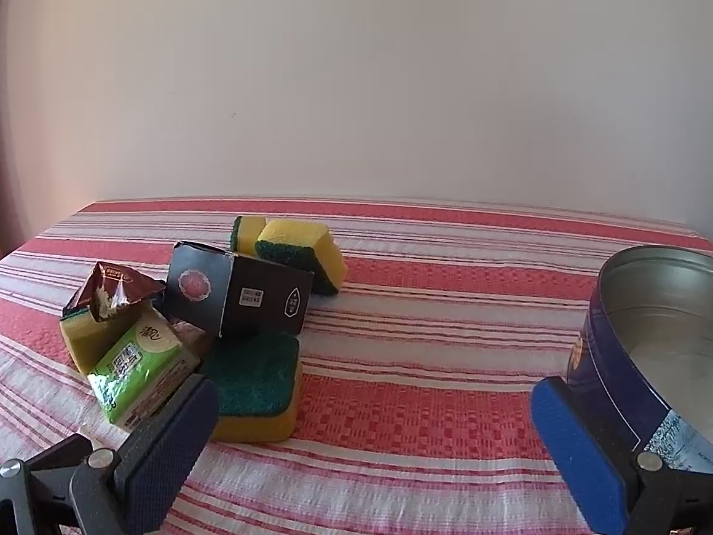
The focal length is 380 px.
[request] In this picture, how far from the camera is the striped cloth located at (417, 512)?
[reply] 15 cm
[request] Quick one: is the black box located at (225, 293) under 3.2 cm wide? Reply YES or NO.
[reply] NO
